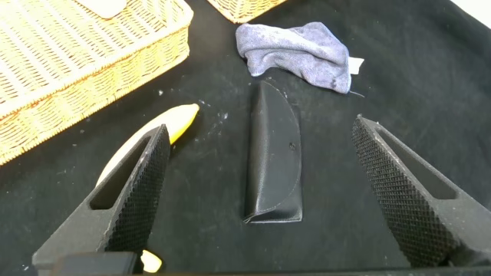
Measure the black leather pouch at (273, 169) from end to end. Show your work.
Physical size ≈ 16.9 cm
Edge pixels: (273, 87), (273, 222)
Size in pixels = 222 - 87 = 135 px
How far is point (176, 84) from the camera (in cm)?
33.7
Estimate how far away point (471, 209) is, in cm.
7.2
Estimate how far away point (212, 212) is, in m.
0.275
